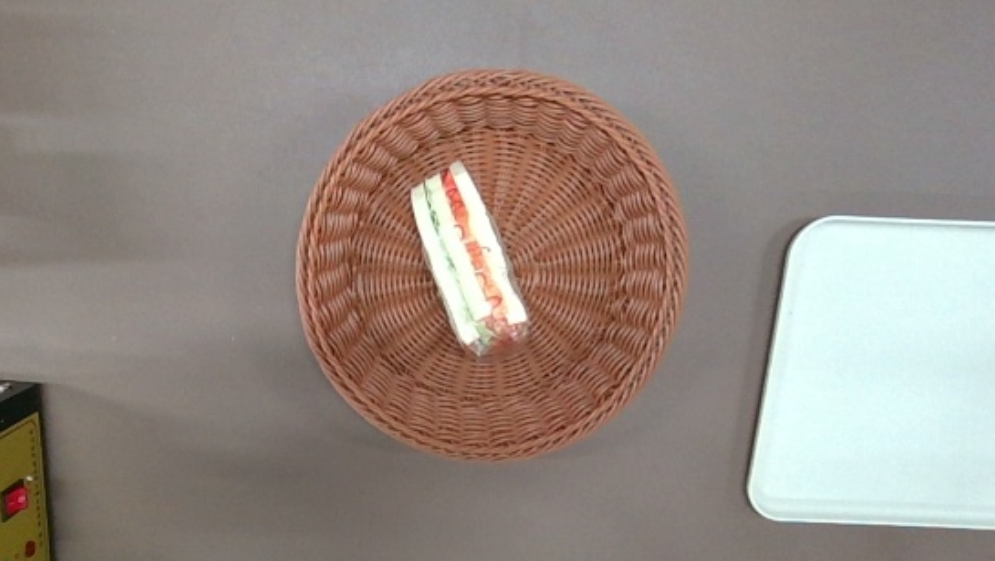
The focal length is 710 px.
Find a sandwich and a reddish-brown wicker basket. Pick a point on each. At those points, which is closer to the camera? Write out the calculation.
Sandwich: pixel (470, 258), depth: about 48.8 cm
Reddish-brown wicker basket: pixel (355, 353), depth: about 57.6 cm
Compare the depths: 48.8 < 57.6
Answer: sandwich
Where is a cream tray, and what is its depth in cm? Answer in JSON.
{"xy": [886, 373], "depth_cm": 59.8}
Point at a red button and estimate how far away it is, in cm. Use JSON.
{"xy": [15, 501], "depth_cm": 58.4}
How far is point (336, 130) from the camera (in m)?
0.560
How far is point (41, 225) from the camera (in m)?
0.585
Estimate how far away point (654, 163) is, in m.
0.503
